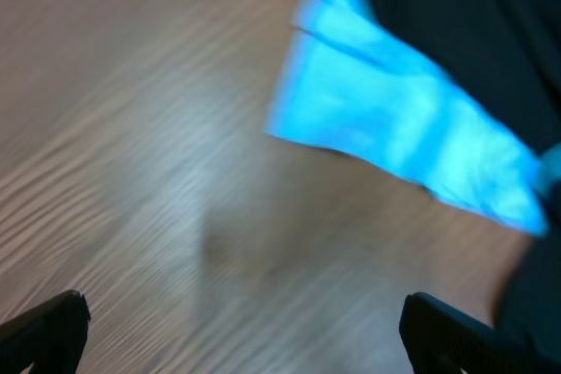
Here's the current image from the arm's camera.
For the tool tip to get to the dark fabric at x=502, y=43, move it 16.8cm right, 6.5cm up and 16.7cm forward.
